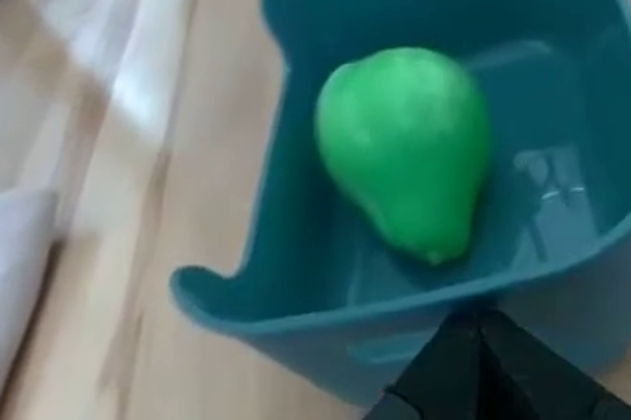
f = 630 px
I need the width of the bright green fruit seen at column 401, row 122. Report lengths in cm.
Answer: 4.9 centimetres.
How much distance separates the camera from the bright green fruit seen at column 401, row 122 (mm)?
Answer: 164 millimetres.
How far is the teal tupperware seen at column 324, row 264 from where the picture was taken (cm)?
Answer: 18.8 centimetres.
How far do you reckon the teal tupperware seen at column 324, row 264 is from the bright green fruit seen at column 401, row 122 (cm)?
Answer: 5.1 centimetres.
